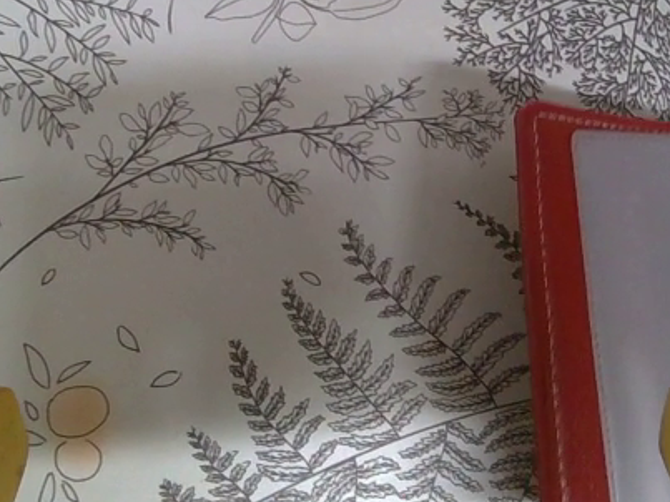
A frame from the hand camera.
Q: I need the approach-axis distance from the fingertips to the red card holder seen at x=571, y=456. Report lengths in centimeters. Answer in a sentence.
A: Along where the gripper points, the separation between its tips and the red card holder seen at x=571, y=456 is 2.1 centimeters.
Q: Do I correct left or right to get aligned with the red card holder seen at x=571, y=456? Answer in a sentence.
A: The side of the gripper that the red card holder seen at x=571, y=456 is on is the right.
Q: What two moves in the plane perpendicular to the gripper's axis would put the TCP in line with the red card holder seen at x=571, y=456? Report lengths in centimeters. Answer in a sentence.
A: To line the gripper up with the red card holder seen at x=571, y=456 in its own frame, it should move 4.6 centimeters to the right and 3.4 centimeters down.
